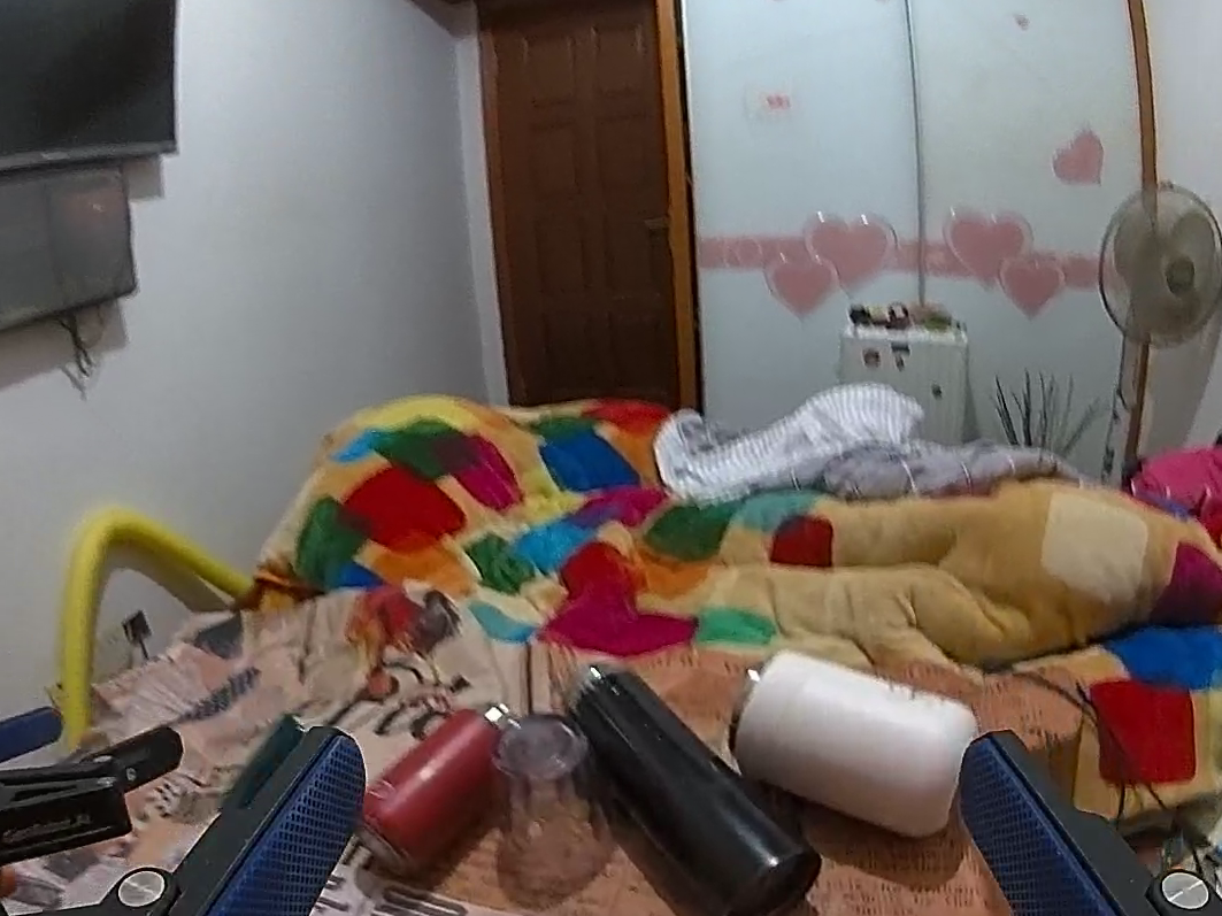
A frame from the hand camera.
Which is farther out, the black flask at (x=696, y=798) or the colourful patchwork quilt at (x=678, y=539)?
I think the colourful patchwork quilt.

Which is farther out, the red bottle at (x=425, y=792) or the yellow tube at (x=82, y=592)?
I think the yellow tube.

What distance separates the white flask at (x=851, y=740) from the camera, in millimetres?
I'd say 372 millimetres.

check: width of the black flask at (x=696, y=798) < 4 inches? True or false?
true

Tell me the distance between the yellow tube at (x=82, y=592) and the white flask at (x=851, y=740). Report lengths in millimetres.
Approximately 1422 millimetres.

